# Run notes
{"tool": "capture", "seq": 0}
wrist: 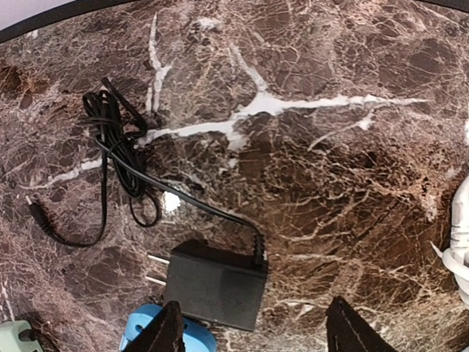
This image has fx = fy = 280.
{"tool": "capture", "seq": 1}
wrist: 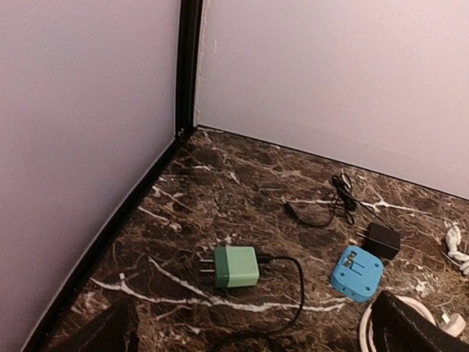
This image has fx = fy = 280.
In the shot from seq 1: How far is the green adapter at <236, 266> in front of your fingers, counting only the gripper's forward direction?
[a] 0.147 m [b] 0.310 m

[a]

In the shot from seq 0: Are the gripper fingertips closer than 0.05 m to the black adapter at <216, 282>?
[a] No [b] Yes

[b]

